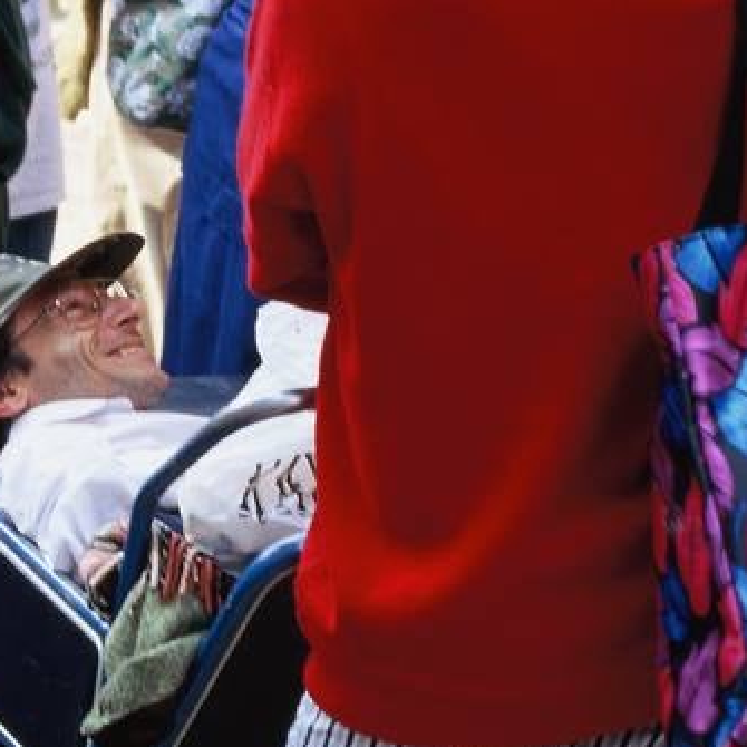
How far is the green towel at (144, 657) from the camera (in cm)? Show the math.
Opposite edges: (156, 586), (87, 738)
Physical span ≈ 17.5 cm
Span in the image = √((156 - 87)² + (738 - 586)²) = 167 px
Focal length ≈ 2620 px
Depth = focal length × physical span / span in the image = 2620 × 17.5 / 167 = 274.6 cm
